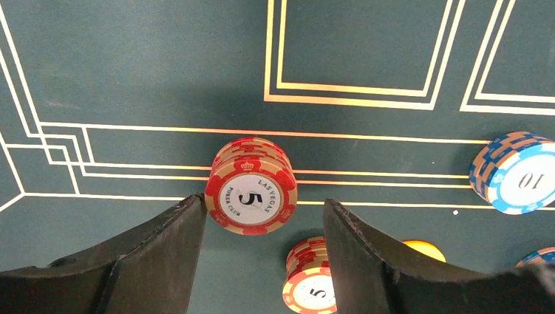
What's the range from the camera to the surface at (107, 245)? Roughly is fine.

9 centimetres.

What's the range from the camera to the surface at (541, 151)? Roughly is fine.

14 centimetres.

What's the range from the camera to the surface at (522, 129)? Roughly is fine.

16 centimetres.

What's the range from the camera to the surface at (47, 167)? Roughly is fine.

15 centimetres.

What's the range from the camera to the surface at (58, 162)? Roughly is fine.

15 centimetres.

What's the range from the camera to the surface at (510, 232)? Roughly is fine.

19 centimetres.

